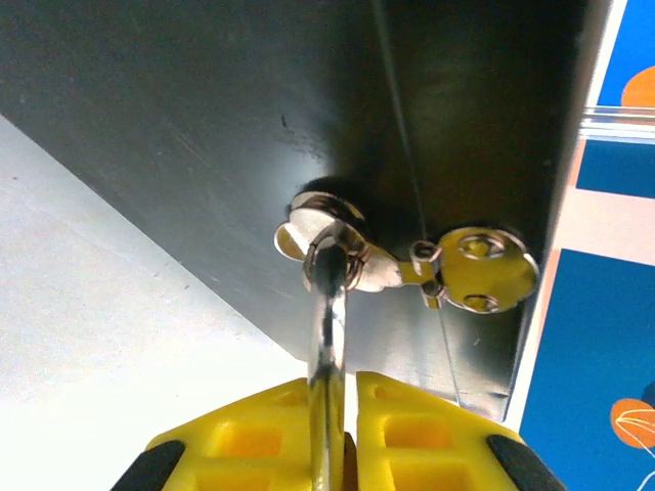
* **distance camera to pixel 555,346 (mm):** 604
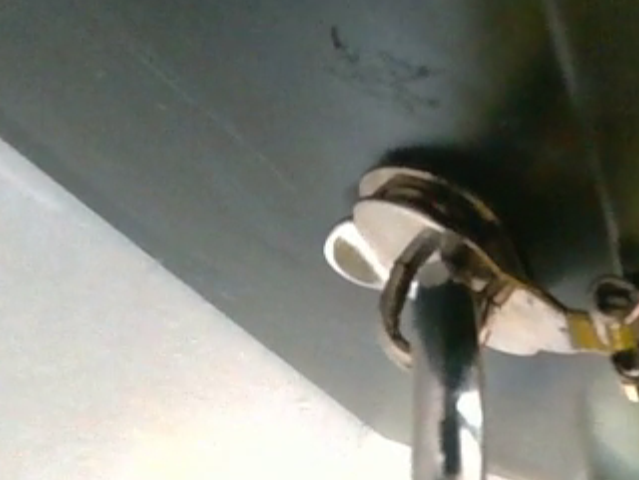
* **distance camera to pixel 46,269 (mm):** 106
